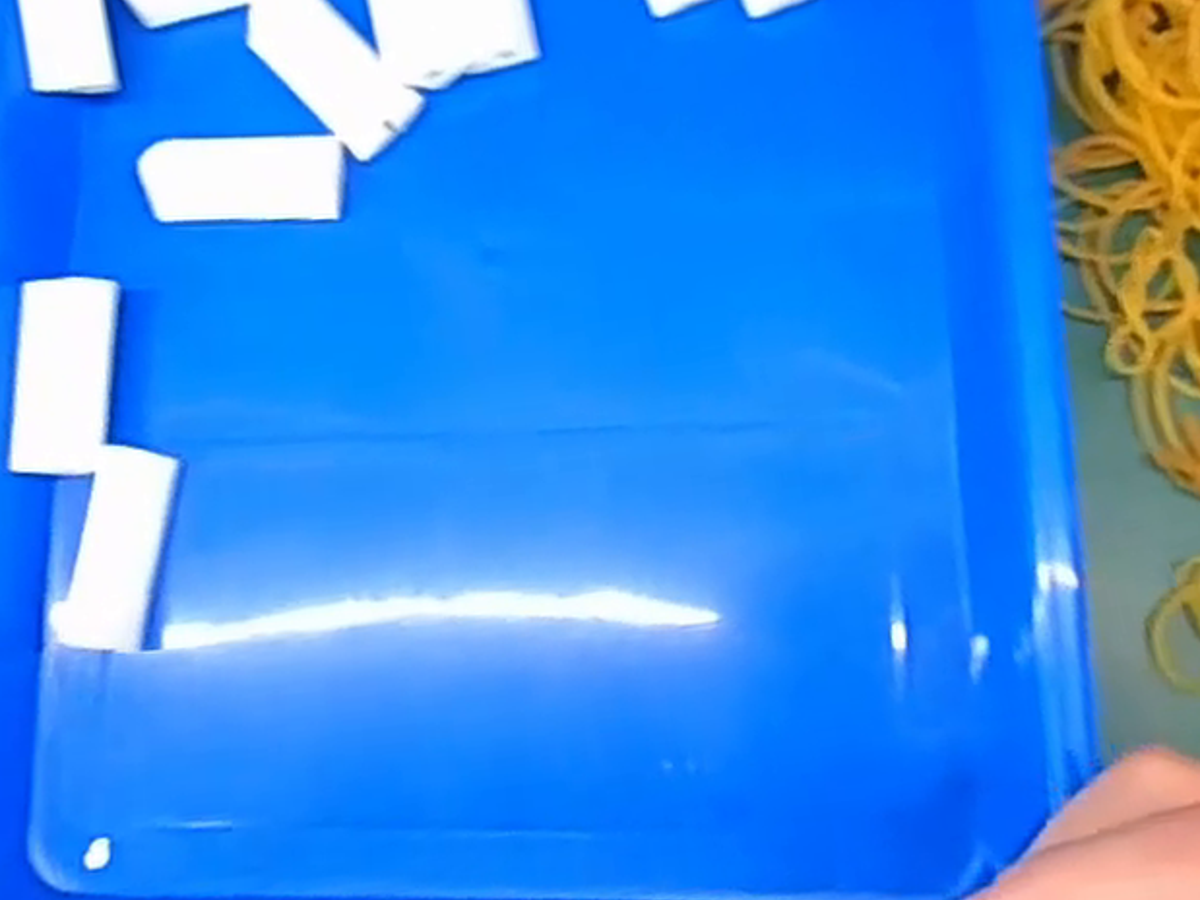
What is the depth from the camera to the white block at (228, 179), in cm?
32.3
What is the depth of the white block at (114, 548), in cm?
30.9
